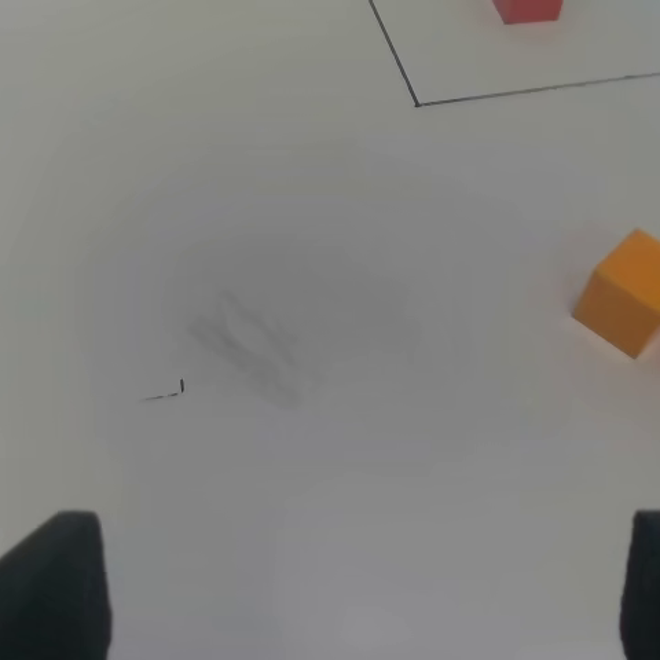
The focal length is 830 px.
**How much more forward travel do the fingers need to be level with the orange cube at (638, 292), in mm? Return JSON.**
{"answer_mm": 258}

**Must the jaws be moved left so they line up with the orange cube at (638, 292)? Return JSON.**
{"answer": false}

